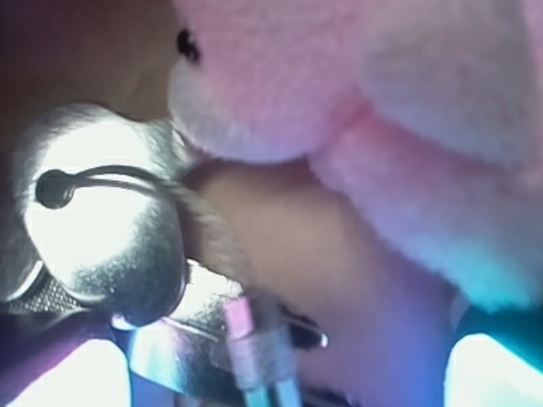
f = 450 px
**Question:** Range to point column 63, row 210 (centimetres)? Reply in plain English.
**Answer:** 6.8 centimeters or so.

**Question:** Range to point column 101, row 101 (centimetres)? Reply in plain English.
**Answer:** 6.7 centimeters or so.

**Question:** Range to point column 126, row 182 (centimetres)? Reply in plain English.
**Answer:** 6.8 centimeters or so.

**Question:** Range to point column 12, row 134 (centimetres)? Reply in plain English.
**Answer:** 6.6 centimeters or so.

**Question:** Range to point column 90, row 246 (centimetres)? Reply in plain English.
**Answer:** 6.9 centimeters or so.

